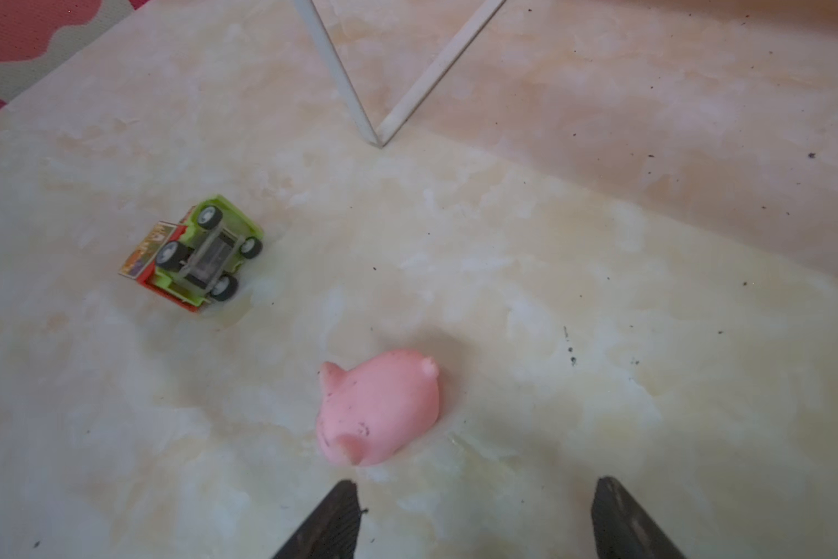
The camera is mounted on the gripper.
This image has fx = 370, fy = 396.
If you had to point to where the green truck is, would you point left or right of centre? left
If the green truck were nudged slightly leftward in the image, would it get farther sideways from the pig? yes
